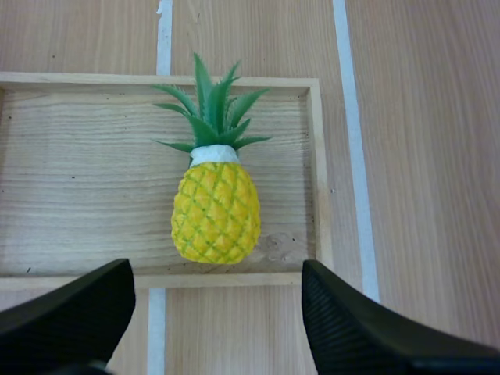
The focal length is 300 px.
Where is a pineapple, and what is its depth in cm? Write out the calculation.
Pixel: (216, 220)
Endpoints: (210, 78), (216, 263)
Span in the image = √((216 − 210)² + (263 − 78)²) = 185 px
Real span ≈ 11.6 cm
Depth = focal length × real span ÷ span in the image = 300 × 11.6 ÷ 185 = 18.8 cm
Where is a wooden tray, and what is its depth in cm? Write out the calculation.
Pixel: (89, 187)
Endpoints: (166, 76), (166, 286)
Span in the image = 286 − 76 = 210 px
Real span ≈ 15.6 cm
Depth = focal length × real span ÷ span in the image = 300 × 15.6 ÷ 210 = 22.3 cm
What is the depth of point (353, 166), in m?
0.255
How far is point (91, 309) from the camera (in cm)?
8.8
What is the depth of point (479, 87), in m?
0.277
